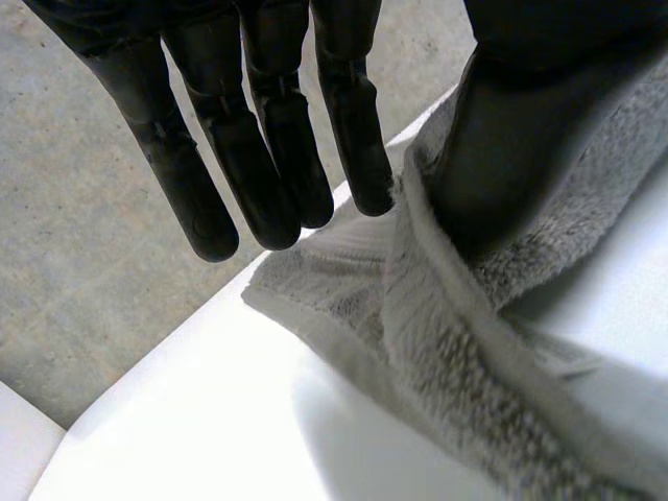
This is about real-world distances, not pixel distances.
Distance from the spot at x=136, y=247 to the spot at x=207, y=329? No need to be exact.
169 millimeters
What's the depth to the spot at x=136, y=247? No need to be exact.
559 millimeters
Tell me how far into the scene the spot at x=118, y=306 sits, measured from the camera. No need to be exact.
560 millimeters
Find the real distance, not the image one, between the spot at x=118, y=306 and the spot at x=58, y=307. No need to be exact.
71 millimeters
